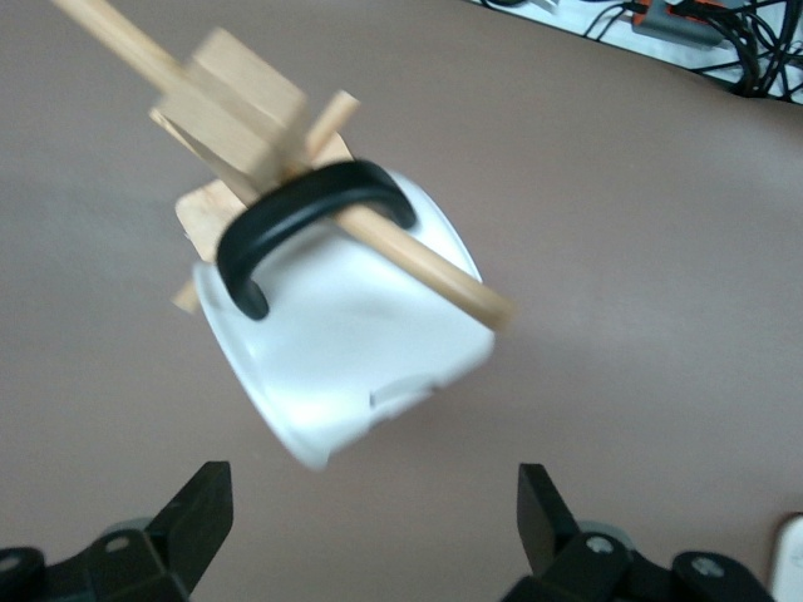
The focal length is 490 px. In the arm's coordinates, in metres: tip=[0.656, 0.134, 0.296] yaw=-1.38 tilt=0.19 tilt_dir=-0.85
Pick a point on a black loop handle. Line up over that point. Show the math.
Black loop handle: pixel (335, 187)
Spot straight below the gripper: (343, 376)
Gap right in the picture ≈ -0.012 m
Gap up in the picture ≈ 0.095 m
Picture right, in the arm's axes = (cos(yaw), sin(yaw)) = (cos(-1.38), sin(-1.38)) = (0.190, -0.982)
Picture up, in the arm's axes = (-sin(yaw), cos(yaw)) = (0.982, 0.190)
Move = gap right * picture right + gap up * picture up = -0.012 * (0.190, -0.982) + 0.095 * (0.982, 0.190) = (0.091, 0.030) m
Goal = tip + move = (0.656, 0.134) + (0.091, 0.030) = (0.747, 0.164) m
Length of the move = sqrt(0.091^2 + 0.030^2) = 0.096 m
Lined up already (within 0.02 m)? 0.096 >= 0.02, so no
